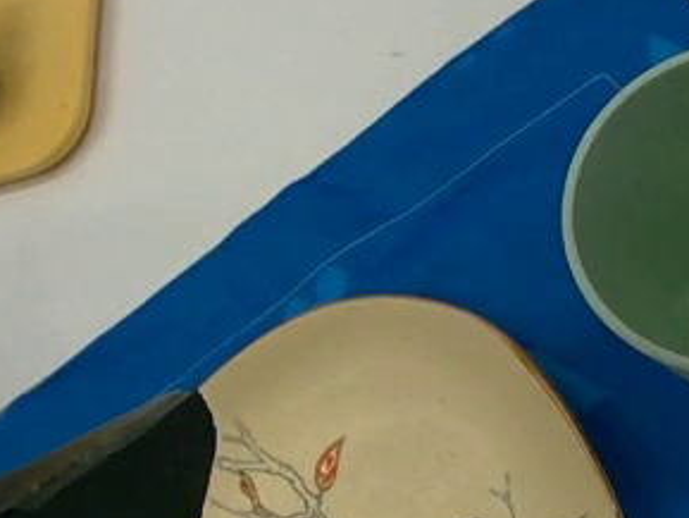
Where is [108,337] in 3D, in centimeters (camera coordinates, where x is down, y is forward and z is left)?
(3.6, 45.2, 10.5)

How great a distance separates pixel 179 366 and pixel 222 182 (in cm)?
8.9

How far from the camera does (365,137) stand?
1.397ft

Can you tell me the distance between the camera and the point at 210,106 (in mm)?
478

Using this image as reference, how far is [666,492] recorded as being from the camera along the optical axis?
0.31m

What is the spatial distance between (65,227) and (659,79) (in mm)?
337

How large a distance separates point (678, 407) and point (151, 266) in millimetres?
253

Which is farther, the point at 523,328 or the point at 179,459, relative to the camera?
the point at 523,328

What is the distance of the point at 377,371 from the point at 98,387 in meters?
0.14

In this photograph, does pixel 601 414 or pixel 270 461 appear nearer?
pixel 601 414

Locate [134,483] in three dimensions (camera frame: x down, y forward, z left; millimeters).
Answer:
(29, 125, 26)

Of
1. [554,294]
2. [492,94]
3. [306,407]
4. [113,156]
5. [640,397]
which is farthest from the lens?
[113,156]

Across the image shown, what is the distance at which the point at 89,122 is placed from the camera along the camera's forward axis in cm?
51.2

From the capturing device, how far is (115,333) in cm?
45.1

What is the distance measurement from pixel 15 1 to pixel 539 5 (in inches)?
12.52

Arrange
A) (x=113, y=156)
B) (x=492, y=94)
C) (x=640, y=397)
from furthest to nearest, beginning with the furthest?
(x=113, y=156) → (x=492, y=94) → (x=640, y=397)

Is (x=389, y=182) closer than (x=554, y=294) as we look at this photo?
No

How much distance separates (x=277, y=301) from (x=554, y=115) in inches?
5.55

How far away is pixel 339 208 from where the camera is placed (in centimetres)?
41.7

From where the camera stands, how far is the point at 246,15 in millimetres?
489

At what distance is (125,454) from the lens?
12.3 centimetres

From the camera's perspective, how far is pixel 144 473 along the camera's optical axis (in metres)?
0.13

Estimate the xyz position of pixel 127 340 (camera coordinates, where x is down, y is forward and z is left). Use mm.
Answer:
(37, 446, 95)
